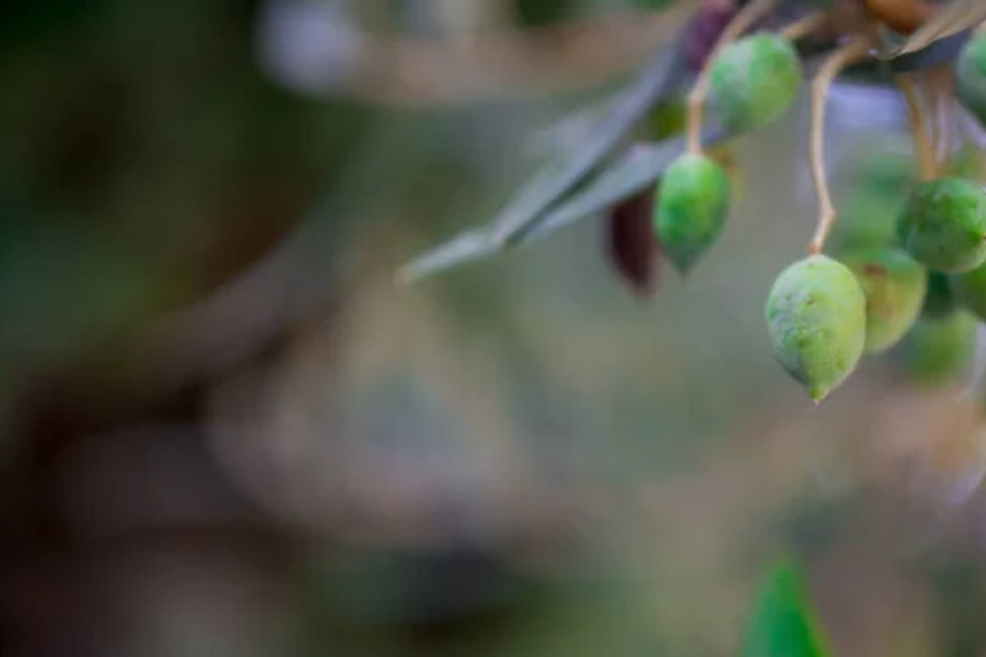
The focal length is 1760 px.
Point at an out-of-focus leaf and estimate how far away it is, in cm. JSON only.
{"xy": [563, 214], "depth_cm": 26.7}
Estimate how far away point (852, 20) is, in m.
0.247
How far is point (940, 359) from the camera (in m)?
0.303
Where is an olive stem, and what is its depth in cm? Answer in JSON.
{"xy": [817, 131], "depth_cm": 24.7}
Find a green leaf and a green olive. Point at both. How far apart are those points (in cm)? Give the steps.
Green leaf: at (592, 145), depth ≈ 27.9 cm
Green olive: at (817, 322), depth ≈ 22.0 cm
Difference across the image ≈ 4.1 cm
Depth difference = 27.9 − 22.0 = 5.9 cm
Straight-line distance = √(difference across the image² + depth difference²) = √(4.1² + 5.9²) = 7.2 cm
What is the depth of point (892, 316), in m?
0.241
